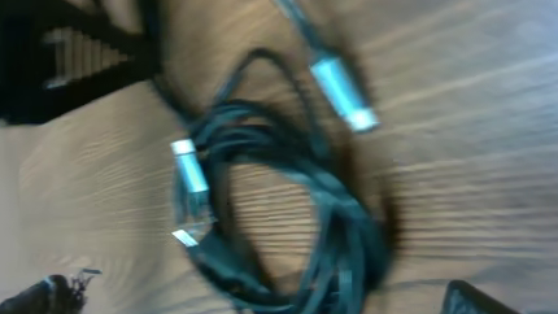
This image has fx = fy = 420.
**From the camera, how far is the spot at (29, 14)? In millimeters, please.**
173mm.

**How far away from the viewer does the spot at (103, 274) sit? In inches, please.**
16.6in.

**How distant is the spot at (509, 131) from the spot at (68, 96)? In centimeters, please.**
18.5cm.

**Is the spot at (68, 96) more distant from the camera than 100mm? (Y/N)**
Y.

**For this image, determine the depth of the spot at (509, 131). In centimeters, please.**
11.6cm.

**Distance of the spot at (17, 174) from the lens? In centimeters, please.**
76.2cm.

